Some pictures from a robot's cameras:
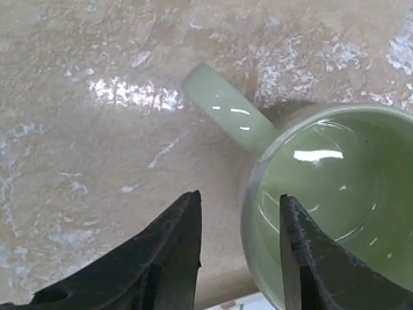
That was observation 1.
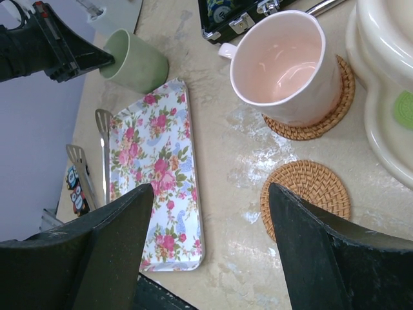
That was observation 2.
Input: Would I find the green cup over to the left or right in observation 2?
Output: left
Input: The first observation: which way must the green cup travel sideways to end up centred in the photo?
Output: left
